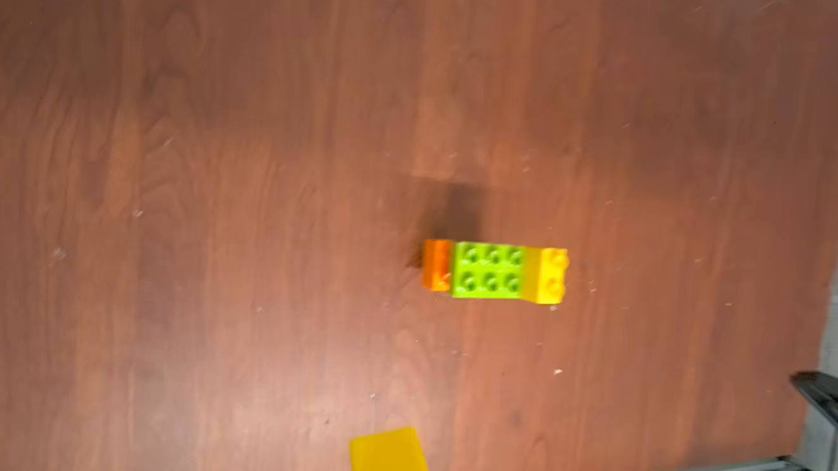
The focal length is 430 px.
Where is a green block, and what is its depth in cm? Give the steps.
Location: (489, 266)
Endpoints: (485, 297), (489, 244)
Size in pixels = √((489 - 485)² + (297 - 244)²) = 53 px
Physical size ≈ 3.3 cm
Depth = focal length × physical size / size in pixels = 430 × 3.3 / 53 = 26.8 cm
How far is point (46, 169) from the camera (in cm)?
23.8
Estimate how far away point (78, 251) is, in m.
0.248
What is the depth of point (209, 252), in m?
0.273
